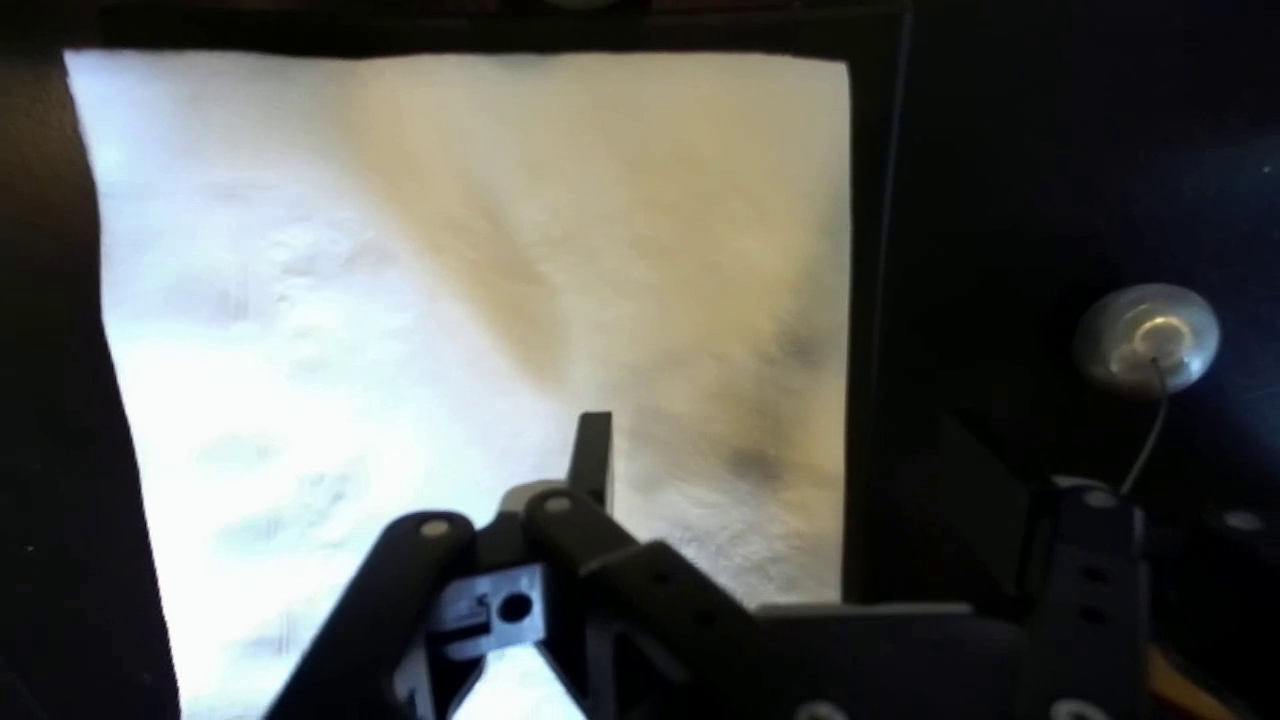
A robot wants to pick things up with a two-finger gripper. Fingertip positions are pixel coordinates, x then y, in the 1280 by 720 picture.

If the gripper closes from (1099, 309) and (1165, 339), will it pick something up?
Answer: No

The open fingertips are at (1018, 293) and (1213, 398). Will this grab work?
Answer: Yes

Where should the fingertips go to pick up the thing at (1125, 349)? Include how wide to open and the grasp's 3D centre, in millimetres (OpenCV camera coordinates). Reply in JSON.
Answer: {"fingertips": [[1087, 414], [1166, 252]], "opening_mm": 60, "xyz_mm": [167, -10, 254]}

